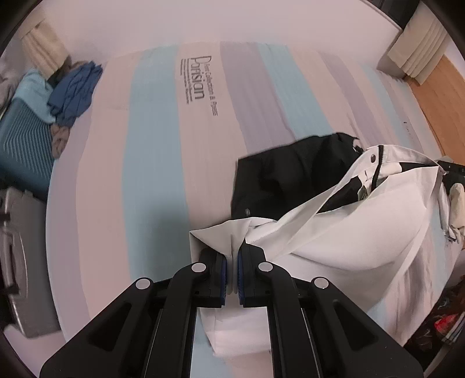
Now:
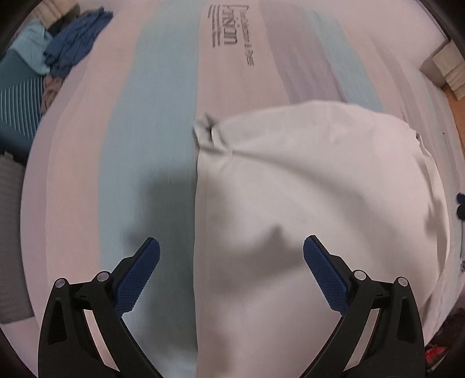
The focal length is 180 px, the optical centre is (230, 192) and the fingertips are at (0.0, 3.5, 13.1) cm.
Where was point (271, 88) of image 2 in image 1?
[231, 131]
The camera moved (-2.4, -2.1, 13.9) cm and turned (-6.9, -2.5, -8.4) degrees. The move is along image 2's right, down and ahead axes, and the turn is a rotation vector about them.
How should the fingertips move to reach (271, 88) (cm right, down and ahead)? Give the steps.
Match in image 1: (231, 131)
Lens distortion: too large to triangulate
Estimated depth ≈ 25.3 cm
Right of the camera ≈ 6.7 cm
Down from the camera ≈ -17.0 cm
From the fingertips = (right, down, depth) - fingertips = (6.7, -17.0, 25.3) - (0.0, 3.5, 13.1) = (6.7, -20.5, 12.2) cm
Is that point where the fingertips would close? no
